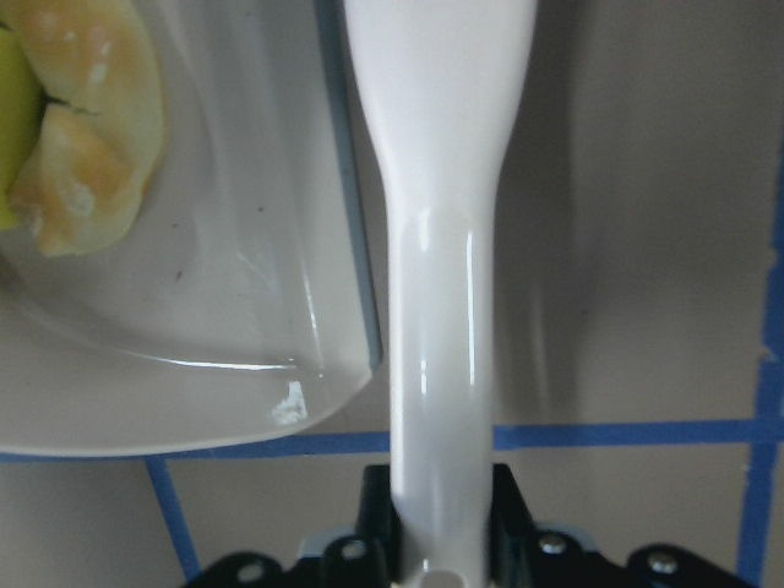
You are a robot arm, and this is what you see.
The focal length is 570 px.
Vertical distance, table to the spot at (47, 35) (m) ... 0.029
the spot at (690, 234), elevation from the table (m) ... 0.000
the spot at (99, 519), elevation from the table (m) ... 0.000
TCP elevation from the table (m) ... 0.065
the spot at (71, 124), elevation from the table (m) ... 0.028
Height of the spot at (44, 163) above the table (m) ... 0.030
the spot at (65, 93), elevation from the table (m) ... 0.027
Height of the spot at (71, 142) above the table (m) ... 0.030
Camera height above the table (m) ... 0.192
